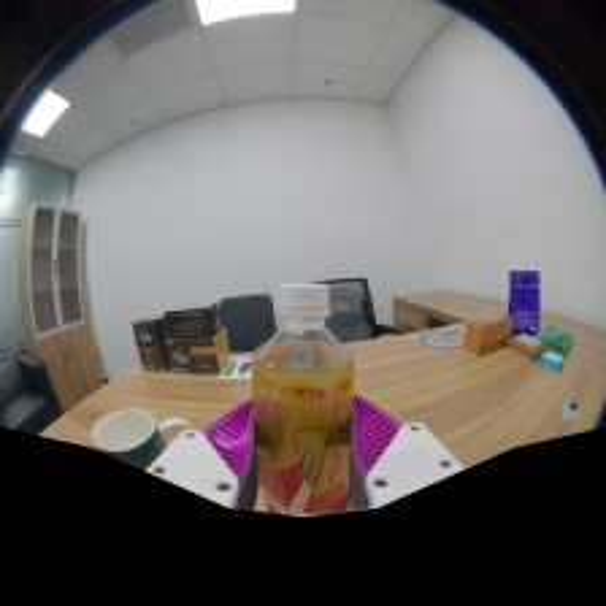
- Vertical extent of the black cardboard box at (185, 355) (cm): 8.5
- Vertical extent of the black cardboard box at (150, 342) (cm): 14.9
